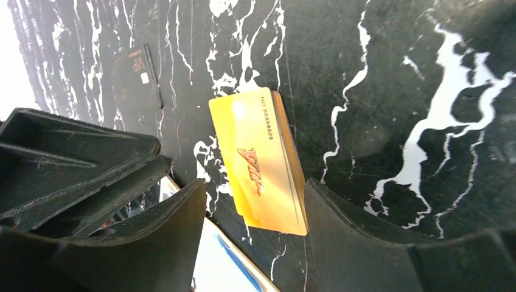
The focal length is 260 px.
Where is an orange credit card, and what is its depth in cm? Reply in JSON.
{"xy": [266, 177], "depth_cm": 16.2}
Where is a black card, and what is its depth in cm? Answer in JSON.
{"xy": [135, 82], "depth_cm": 24.7}
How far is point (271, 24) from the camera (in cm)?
13.6
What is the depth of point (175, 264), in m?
0.094
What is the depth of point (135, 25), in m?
0.221
